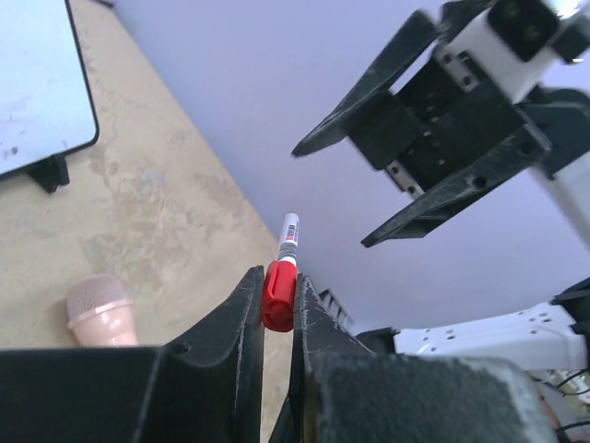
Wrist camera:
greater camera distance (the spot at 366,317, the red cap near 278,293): the spot at 366,317
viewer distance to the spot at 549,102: 28.1 cm
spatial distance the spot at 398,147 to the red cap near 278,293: 18.2 cm
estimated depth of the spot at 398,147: 26.6 cm
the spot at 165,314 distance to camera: 38.7 cm
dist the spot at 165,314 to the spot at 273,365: 17.8 cm
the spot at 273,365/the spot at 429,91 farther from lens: the spot at 273,365
